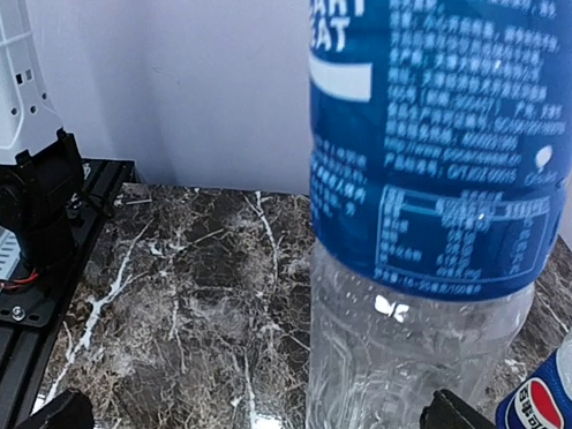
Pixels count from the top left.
Work out how far the point at <88, 262> is from the camera's viewpoint. In centimetres, please.

39.6 centimetres

Looking at this photo, is the point at <87, 167> farther from the camera than the point at <53, 180>?

yes

Say the depth of the point at <127, 261>. In centimetres, please.

40.8 centimetres

Would you say the point at <264, 333> sits under 20 centimetres away from the camera?

no

Let me know the depth of the point at <25, 170>. In centimetres, please.

28.1 centimetres

